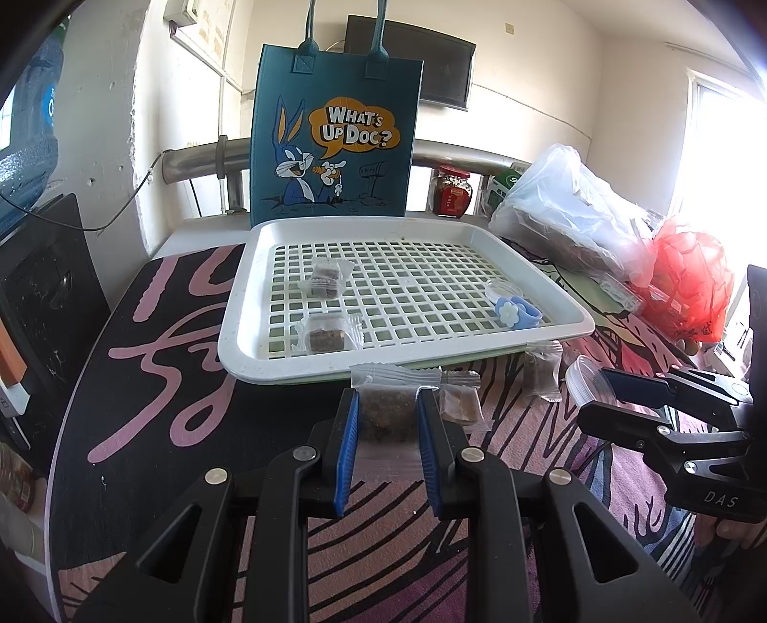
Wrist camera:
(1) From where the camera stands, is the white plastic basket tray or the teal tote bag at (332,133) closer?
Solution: The white plastic basket tray, it seems.
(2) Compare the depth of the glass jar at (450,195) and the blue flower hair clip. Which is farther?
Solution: The glass jar is the more distant one.
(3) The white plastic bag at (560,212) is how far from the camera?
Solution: Depth: 0.430 m.
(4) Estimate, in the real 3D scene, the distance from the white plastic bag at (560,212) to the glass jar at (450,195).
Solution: I'd say 0.214 m.
